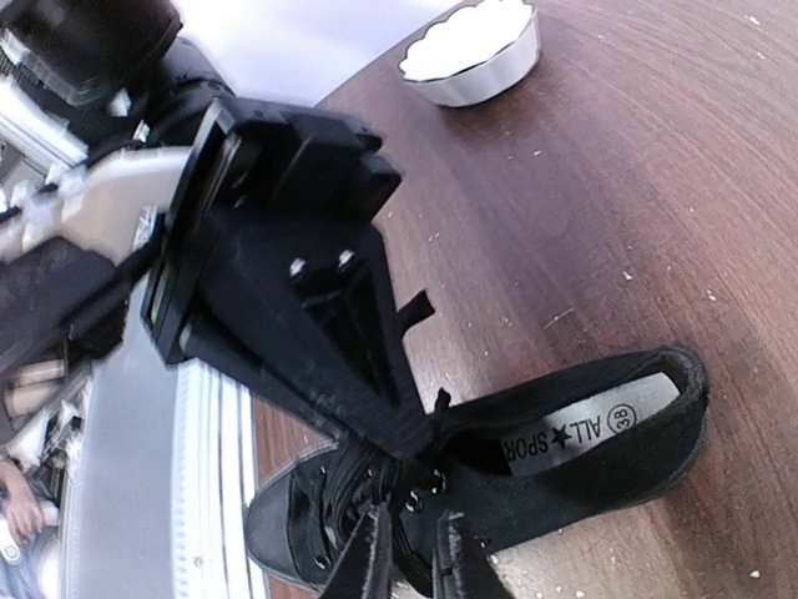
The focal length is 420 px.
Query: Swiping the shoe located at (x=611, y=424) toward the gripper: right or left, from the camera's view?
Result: left
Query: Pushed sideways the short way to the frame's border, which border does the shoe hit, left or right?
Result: right
